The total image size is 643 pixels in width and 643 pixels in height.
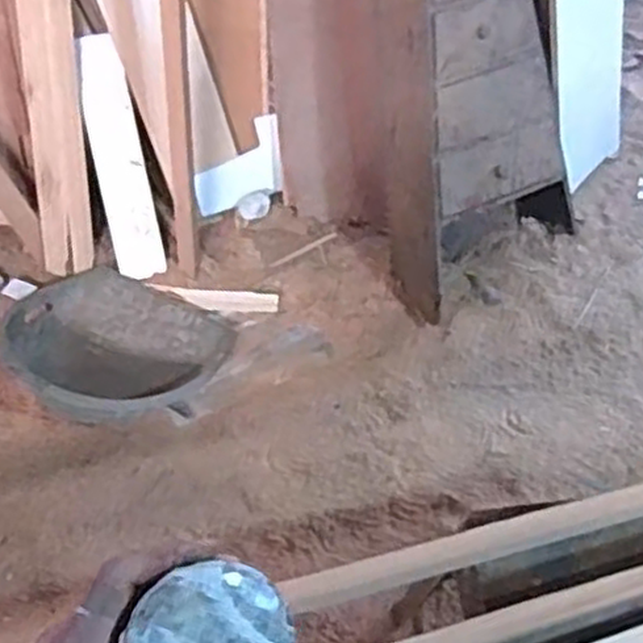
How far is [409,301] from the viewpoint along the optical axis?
1.846m

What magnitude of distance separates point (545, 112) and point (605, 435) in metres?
0.683

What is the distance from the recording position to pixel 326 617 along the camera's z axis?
1545mm

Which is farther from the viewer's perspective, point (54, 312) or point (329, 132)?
point (329, 132)

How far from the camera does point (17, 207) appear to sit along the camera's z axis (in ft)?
6.262

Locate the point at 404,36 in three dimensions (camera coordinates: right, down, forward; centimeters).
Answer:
(16.1, -55.5, 168.0)

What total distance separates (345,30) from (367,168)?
0.301 metres

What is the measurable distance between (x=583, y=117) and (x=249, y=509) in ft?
4.081

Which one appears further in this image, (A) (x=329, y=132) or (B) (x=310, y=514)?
(A) (x=329, y=132)

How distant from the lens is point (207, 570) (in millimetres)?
414

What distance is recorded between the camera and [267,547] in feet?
5.191

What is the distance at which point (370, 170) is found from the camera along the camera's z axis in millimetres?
1948

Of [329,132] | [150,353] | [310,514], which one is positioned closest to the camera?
[310,514]

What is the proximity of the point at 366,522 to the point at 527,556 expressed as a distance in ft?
1.685

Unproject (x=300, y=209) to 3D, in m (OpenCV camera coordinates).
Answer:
(-0.051, -0.271, 2.085)

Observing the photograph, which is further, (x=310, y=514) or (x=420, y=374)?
(x=420, y=374)

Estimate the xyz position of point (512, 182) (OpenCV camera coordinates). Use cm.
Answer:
(39.7, -29.0, 178.8)

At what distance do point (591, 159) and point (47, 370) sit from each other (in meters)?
1.390

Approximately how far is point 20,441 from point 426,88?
1067 mm

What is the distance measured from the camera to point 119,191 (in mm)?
1909

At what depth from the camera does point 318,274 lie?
6.411 ft

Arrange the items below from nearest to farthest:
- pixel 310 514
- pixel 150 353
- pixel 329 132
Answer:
1. pixel 310 514
2. pixel 150 353
3. pixel 329 132

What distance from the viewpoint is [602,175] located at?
2.165 meters
